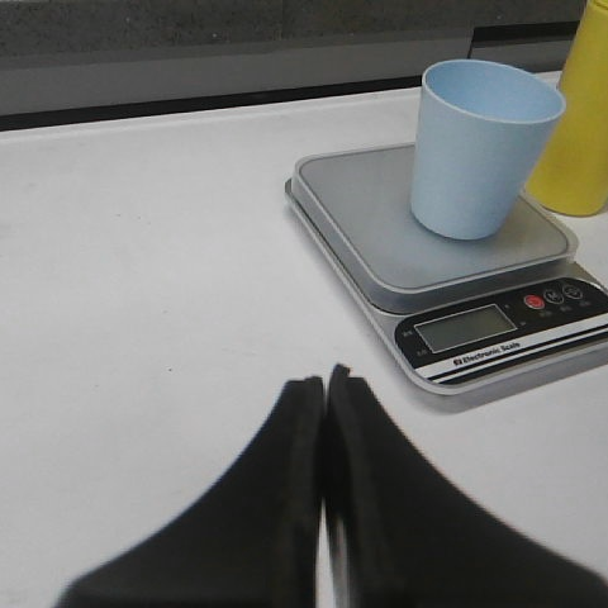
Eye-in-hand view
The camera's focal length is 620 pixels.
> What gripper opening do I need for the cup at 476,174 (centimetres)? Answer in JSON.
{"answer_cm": 7}
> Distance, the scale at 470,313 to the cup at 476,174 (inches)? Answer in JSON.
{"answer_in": 3}
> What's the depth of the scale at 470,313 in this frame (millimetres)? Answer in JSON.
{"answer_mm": 347}
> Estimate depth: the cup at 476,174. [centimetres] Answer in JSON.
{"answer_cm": 33}
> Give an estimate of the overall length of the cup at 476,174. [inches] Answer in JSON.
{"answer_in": 4}
